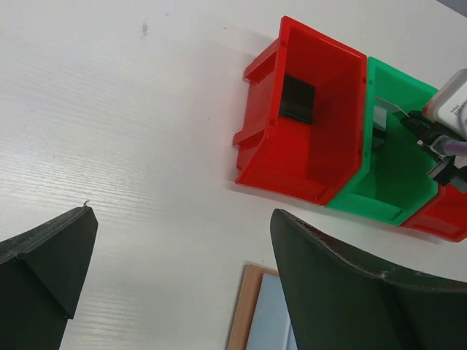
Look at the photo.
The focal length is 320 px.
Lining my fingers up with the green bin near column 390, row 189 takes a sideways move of 27 centimetres right.
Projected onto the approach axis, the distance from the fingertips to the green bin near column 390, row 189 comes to 18 centimetres.
